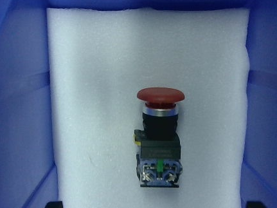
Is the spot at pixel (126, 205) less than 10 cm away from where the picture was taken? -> nope
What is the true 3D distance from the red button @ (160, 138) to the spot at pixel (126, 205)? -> roughly 7.8 cm
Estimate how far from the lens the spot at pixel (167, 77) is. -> roughly 25.7 cm
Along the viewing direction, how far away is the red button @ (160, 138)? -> roughly 24.3 cm
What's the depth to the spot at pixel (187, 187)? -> roughly 27.3 cm
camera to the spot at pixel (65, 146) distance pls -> roughly 26.5 cm
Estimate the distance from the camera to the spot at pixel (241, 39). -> roughly 25.5 cm
